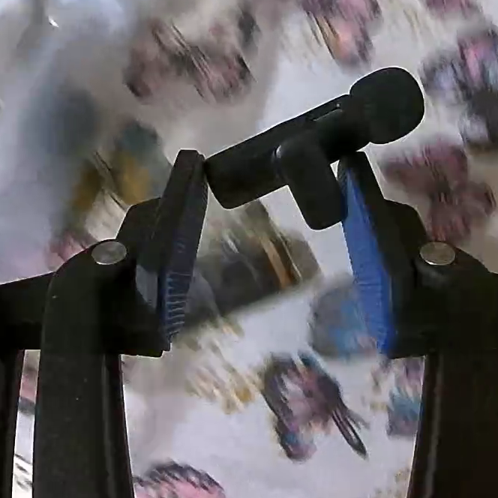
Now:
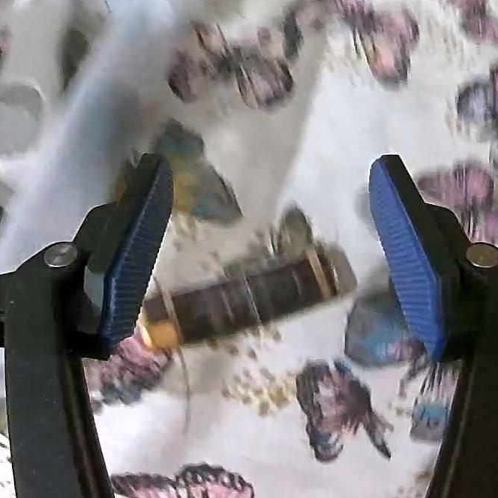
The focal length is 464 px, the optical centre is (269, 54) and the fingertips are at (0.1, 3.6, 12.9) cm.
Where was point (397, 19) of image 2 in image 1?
[356, 1]
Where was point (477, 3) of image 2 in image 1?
out of view
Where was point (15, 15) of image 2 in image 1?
out of view
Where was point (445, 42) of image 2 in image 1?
[408, 19]
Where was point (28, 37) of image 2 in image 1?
out of view
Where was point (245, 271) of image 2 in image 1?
[202, 265]
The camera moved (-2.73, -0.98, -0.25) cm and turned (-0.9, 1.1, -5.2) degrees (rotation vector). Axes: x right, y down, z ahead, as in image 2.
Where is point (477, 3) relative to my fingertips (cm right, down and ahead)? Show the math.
Same point in image 1: out of view, so can't triangulate
Depth by eye ≈ 27.3 cm
Right of the camera ≈ 13.2 cm
Down from the camera ≈ -3.2 cm
From the fingertips = (right, down, depth) − fingertips = (13.2, -3.2, 27.3) − (0.1, 3.6, 12.9) = (13.1, -6.8, 14.4) cm
Between the fingers? no
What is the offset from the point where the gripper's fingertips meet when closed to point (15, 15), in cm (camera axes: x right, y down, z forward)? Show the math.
Same point in image 1: out of view, so can't triangulate
Depth by eye ≈ 21.7 cm
Right of the camera ≈ -13.3 cm
Down from the camera ≈ -2.1 cm
From the fingertips = (right, down, depth) − fingertips = (-13.3, -2.1, 21.7) − (0.1, 3.6, 12.9) = (-13.4, -5.7, 8.8) cm
Between the fingers? no
